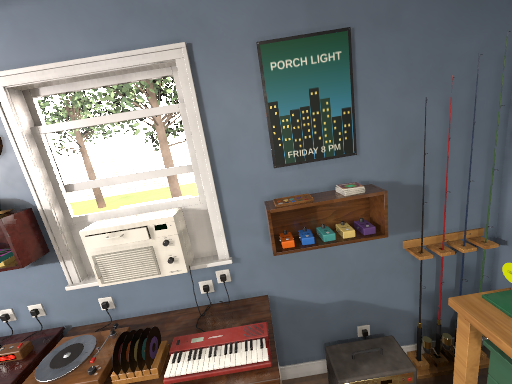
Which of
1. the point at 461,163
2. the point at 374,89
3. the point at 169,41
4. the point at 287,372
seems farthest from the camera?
the point at 287,372

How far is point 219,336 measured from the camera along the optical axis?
1.17 metres

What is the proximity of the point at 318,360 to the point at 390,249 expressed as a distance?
920 mm

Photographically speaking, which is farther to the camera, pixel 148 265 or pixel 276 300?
pixel 276 300

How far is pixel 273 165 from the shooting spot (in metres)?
1.29

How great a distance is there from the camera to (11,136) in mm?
1188

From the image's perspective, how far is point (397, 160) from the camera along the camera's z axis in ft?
4.36

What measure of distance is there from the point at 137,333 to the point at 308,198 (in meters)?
1.07

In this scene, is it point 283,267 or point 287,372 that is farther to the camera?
point 287,372

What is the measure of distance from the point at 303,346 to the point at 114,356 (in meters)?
1.15

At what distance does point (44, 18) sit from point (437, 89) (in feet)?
6.37

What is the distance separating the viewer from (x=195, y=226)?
1.42 metres

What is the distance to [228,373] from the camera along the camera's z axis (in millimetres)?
1033

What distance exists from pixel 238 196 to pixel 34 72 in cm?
114.3

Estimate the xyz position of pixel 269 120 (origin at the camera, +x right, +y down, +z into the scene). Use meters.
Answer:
(0.070, -0.371, 1.232)

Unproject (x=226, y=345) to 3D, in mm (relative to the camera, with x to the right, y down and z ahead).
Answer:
(-138, 718, 1111)

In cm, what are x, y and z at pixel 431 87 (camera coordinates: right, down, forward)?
(91.6, -54.6, 124.1)

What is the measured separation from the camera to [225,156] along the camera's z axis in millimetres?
1279

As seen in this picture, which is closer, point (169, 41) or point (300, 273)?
point (169, 41)

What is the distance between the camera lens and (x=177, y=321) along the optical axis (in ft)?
4.59

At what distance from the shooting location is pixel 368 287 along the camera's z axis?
5.001 ft

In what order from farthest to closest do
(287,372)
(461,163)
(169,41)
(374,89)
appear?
(287,372), (461,163), (374,89), (169,41)

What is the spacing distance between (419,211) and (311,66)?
104.0cm
